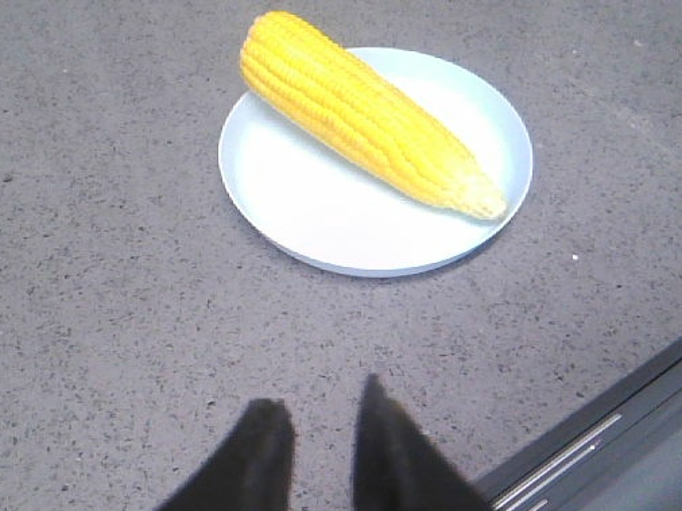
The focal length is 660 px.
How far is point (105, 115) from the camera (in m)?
0.436
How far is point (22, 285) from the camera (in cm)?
35.8
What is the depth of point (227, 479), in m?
0.091
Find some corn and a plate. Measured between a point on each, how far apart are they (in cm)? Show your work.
Corn: at (295, 68), depth ≈ 37.4 cm
Plate: at (320, 208), depth ≈ 38.2 cm
Offset across the image ≈ 7.9 cm
Depth offset = 38.2 - 37.4 = 0.8 cm
Straight-line distance = sqrt(offset across the image^2 + depth offset^2) = sqrt(7.9^2 + 0.8^2) = 7.9 cm
